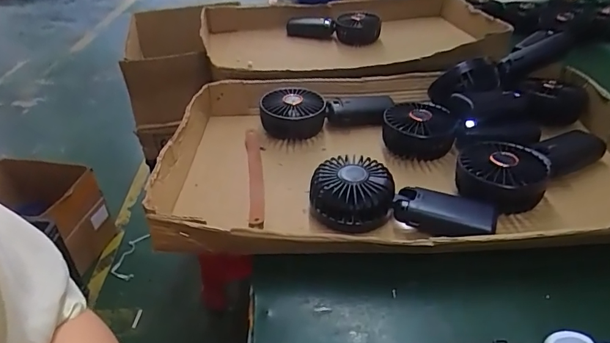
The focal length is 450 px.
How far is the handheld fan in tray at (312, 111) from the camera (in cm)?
62.0
